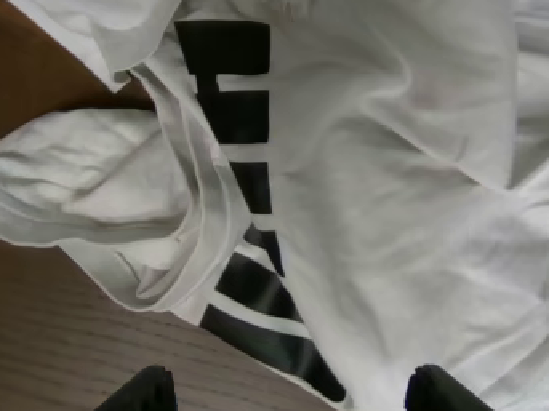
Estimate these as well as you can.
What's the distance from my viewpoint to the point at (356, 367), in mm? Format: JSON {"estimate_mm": 247}
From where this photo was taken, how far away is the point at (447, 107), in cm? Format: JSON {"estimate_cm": 23.9}
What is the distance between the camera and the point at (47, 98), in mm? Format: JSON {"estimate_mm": 262}
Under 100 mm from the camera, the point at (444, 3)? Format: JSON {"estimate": false}
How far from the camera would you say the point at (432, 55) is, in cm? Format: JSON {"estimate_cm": 23.6}
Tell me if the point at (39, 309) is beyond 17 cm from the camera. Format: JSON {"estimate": true}
